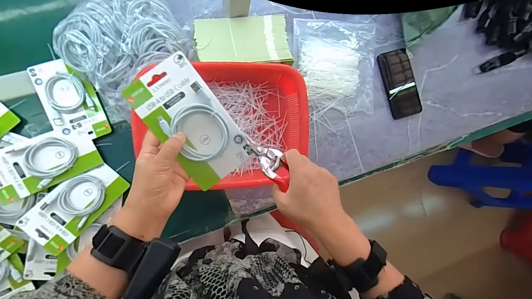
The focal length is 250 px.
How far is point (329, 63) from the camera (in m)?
0.595
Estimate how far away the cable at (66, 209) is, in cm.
50.6
